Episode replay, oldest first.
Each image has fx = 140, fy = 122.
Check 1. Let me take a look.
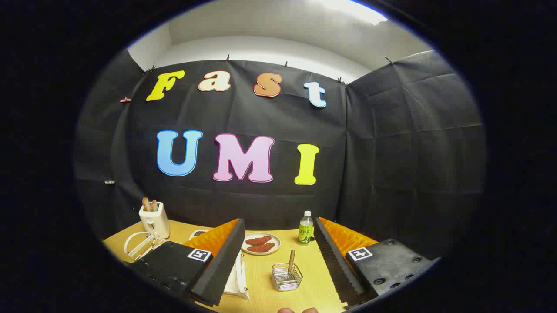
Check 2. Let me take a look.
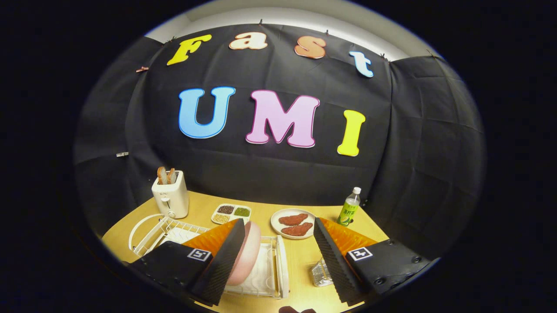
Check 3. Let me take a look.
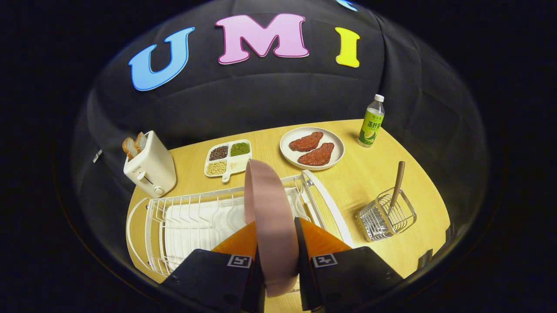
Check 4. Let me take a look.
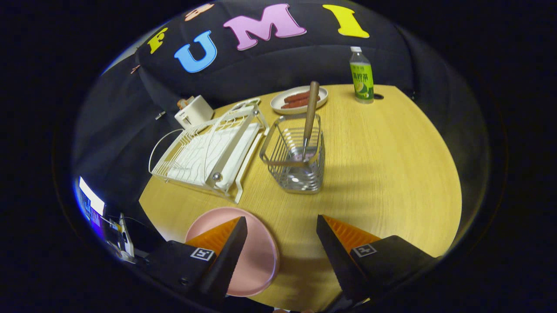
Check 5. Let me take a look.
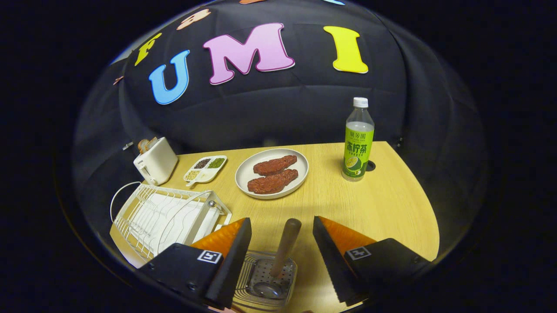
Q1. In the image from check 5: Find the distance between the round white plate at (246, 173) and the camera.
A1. ~39.2 centimeters

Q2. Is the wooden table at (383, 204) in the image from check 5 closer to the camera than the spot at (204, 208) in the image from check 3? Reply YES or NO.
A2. YES

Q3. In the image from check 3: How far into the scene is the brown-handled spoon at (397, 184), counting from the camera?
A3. ~19.9 centimeters

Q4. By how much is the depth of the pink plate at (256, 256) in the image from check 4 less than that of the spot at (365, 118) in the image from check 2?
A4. 56.1 centimeters

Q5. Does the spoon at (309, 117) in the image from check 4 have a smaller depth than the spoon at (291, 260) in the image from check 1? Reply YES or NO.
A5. YES

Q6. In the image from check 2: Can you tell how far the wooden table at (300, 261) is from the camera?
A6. ~33.3 centimeters

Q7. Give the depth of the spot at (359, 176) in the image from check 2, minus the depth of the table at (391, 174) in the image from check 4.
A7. 63.4 centimeters

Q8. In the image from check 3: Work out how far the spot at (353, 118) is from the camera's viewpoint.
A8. ~71.3 centimeters

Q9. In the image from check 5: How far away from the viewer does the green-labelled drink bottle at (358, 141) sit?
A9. ~24.1 centimeters

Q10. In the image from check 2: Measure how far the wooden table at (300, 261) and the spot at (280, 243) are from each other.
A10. ~12.7 centimeters

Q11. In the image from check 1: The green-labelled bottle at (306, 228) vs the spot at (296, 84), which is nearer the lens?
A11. The green-labelled bottle at (306, 228)

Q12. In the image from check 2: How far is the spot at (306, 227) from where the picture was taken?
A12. ~48.3 centimeters

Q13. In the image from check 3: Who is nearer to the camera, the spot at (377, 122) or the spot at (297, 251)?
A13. The spot at (297, 251)

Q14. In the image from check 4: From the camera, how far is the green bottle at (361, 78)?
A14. ~26.8 centimeters

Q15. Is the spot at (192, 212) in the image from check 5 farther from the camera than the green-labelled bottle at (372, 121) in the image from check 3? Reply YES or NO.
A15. NO

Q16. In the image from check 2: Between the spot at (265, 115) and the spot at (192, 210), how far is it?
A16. ~61.4 centimeters

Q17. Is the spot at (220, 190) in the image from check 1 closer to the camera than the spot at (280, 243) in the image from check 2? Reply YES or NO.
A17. NO

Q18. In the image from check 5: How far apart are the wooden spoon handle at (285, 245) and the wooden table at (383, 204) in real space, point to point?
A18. ~23.0 centimeters

